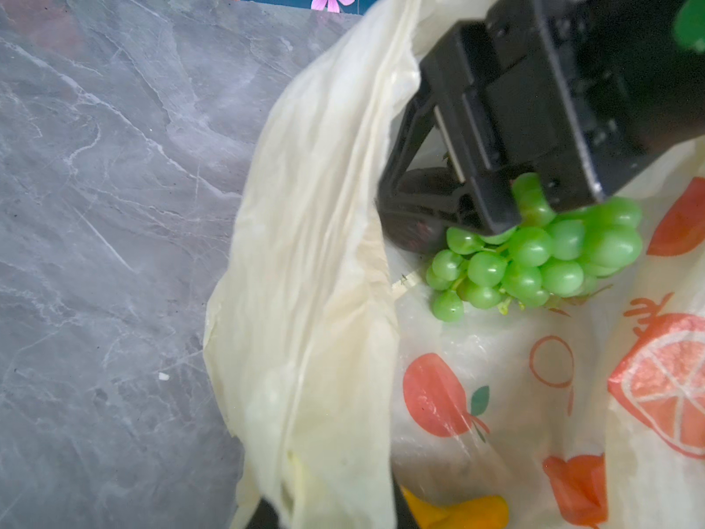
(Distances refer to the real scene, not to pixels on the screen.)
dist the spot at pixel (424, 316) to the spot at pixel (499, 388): 5.8 centimeters
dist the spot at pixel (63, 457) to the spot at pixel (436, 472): 18.9 centimeters
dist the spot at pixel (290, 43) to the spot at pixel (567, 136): 33.3 centimeters
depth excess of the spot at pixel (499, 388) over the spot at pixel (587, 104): 9.2 centimeters
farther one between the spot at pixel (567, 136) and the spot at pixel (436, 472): the spot at pixel (436, 472)
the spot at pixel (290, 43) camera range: 32.7 centimeters
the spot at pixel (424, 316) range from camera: 19.8 centimeters
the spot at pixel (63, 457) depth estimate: 13.7 centimeters
